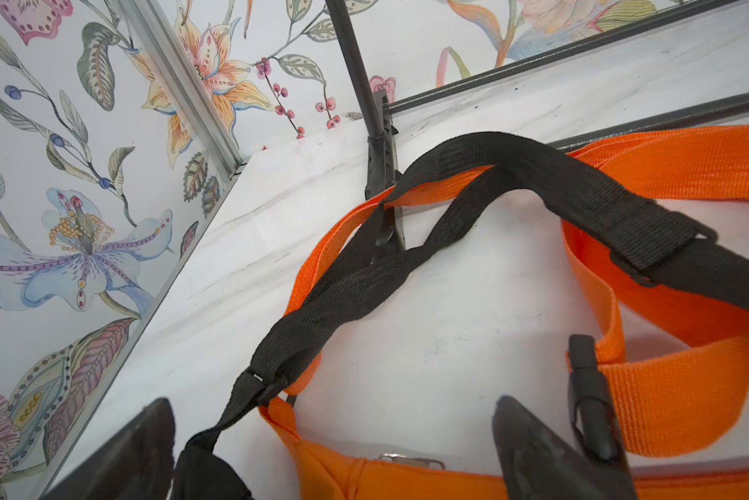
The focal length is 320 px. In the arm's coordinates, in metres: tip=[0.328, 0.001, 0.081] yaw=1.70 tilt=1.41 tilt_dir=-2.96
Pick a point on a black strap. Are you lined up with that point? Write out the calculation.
Black strap: at (528, 173)
Going straight down, the gripper lands at: (378, 480)
Gap right in the picture ≈ 0.111 m
Gap up in the picture ≈ 0.126 m
Picture right, in the arm's axes = (cos(yaw), sin(yaw)) = (cos(1.70), sin(1.70)) = (-0.129, 0.992)
Picture up, in the arm's axes = (-sin(yaw), cos(yaw)) = (-0.992, -0.129)
Move = gap right × picture right + gap up × picture up = 0.111 × (-0.129, 0.992) + 0.126 × (-0.992, -0.129) = (-0.139, 0.094) m
Target = tip + move = (0.328, 0.001) + (-0.139, 0.094) = (0.189, 0.095) m
Distance to move = √((-0.139)² + 0.094²) = 0.168 m
Lined up (within 0.02 m)? 0.168 ≥ 0.02, so no
